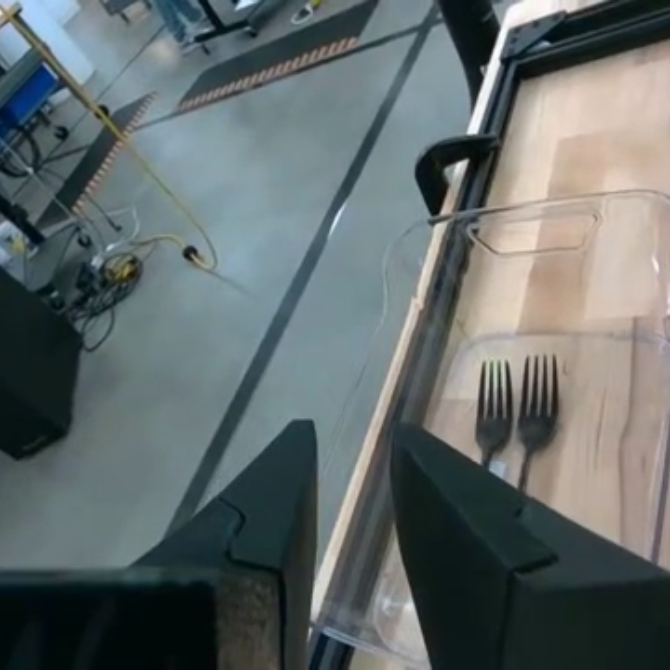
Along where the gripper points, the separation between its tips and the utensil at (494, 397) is 26.4cm.
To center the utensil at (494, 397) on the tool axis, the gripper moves 11.7cm right and 11.5cm down.
